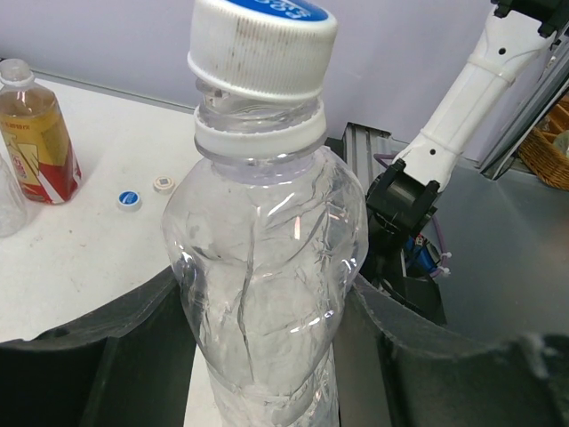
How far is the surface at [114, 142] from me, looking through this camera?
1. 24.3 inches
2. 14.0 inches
1. 24.3 inches
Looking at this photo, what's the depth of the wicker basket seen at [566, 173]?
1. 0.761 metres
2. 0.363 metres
1. 0.761 metres
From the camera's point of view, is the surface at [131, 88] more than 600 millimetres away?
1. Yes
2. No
1. Yes
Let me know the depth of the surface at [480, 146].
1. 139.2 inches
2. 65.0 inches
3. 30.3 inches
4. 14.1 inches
3. 30.3 inches
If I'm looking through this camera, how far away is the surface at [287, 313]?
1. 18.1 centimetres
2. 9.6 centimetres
2. 9.6 centimetres
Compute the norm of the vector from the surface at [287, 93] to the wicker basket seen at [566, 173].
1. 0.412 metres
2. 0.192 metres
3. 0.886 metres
3. 0.886 metres
